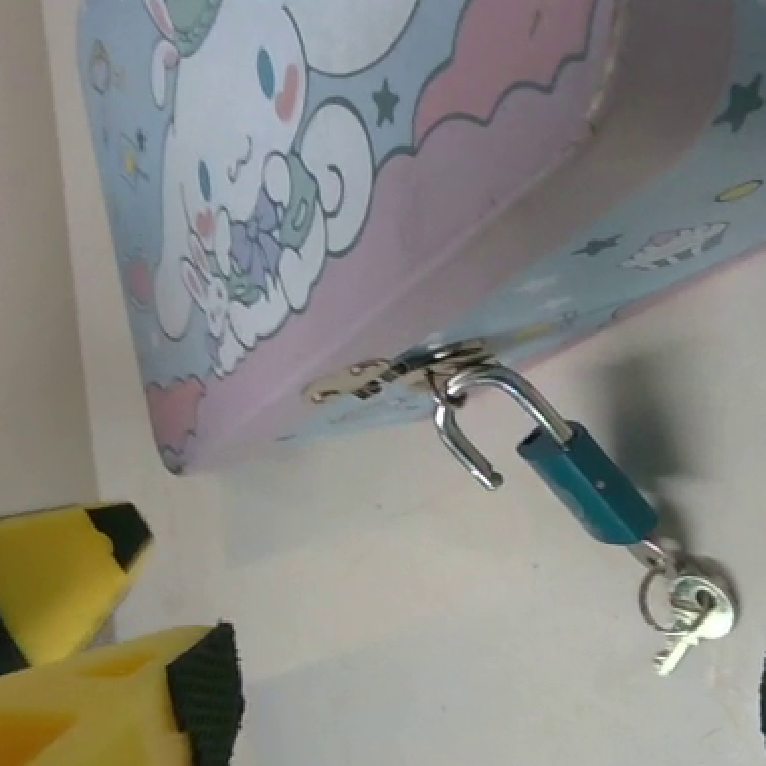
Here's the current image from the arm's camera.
Before approaching the box near column 516, row 122, how far must I move horizontally and vertically to be lined up? Right 1 millimeter / up 59 millimeters.
Give me the side offset to the padlock near column 587, row 480, measured from the fingertips. Right 17 millimeters.
